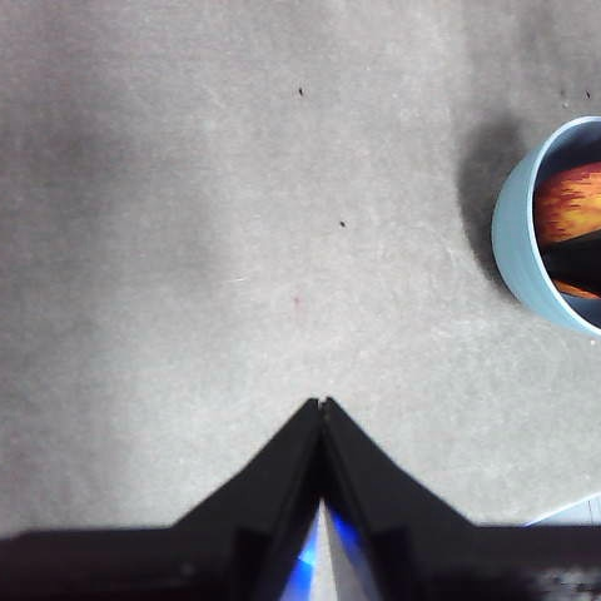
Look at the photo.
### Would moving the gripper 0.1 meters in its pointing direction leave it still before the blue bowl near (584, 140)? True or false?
true

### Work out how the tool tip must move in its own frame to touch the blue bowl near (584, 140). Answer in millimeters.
right 146 millimeters, then up 43 millimeters, then forward 225 millimeters

